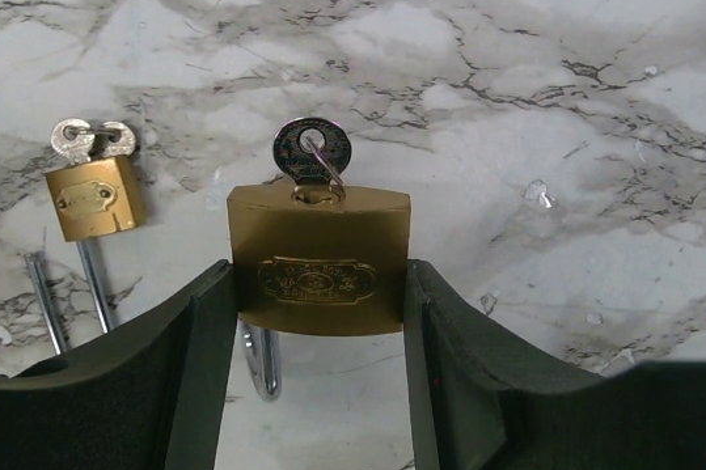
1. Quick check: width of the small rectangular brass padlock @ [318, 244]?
I'd say 1.8in.
